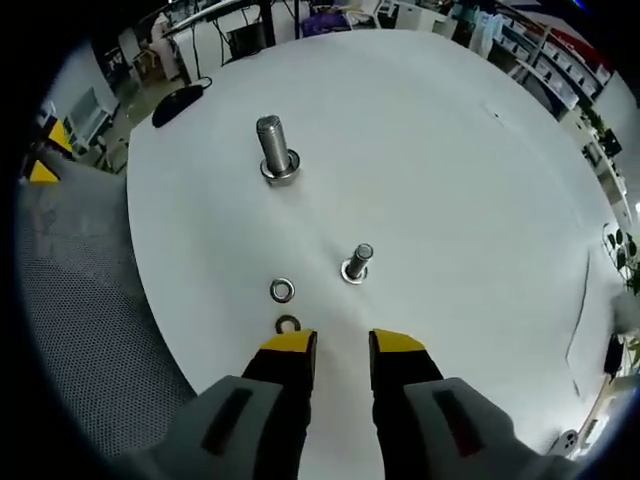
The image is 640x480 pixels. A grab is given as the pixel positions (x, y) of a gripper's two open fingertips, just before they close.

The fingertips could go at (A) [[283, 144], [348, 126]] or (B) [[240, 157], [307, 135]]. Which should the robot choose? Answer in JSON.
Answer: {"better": "B", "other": "finger_hits_object"}

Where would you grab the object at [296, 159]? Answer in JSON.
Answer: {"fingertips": [[254, 168], [296, 132]]}

